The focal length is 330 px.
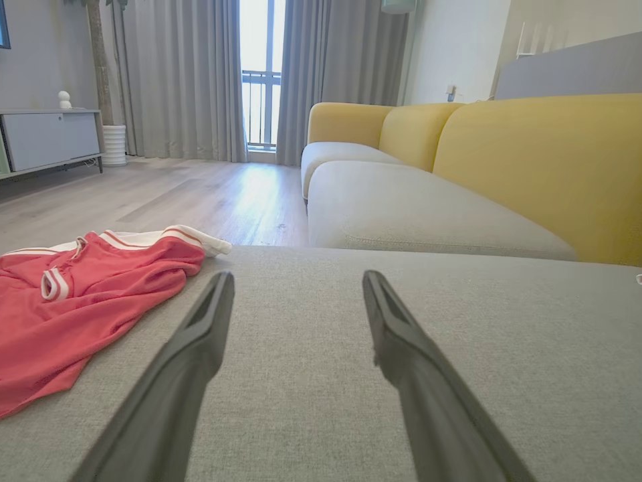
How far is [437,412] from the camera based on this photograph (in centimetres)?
6.1

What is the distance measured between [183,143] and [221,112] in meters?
0.56

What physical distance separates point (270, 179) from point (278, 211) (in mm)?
994

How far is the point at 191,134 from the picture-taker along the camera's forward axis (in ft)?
11.86

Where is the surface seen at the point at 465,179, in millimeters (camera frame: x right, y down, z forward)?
(584, -249, 1382)

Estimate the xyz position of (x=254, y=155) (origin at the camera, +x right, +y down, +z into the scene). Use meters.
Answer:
(-0.772, -0.986, 3.775)

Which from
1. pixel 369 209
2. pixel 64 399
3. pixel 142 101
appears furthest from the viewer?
pixel 142 101

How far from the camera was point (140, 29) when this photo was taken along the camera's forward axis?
324.2 cm

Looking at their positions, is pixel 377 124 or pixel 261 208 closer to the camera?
pixel 261 208

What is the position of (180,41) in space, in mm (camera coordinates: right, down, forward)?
(-1446, -2069, 3312)

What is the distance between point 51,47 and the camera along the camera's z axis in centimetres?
237.1

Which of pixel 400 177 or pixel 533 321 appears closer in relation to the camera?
pixel 533 321

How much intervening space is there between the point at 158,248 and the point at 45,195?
7.354 feet

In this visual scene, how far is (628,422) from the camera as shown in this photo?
0.765ft

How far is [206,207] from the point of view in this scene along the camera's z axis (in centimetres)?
196.8

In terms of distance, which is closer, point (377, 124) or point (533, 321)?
point (533, 321)

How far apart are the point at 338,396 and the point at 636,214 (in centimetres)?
79.6

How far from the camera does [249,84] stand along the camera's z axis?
143.22 inches

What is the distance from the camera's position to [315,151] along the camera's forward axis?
2152 mm

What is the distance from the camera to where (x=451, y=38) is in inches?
93.05

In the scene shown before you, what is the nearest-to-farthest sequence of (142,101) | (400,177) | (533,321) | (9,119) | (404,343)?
1. (404,343)
2. (533,321)
3. (400,177)
4. (9,119)
5. (142,101)

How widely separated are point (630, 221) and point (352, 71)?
10.911 feet

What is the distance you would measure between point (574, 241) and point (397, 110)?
6.376 ft
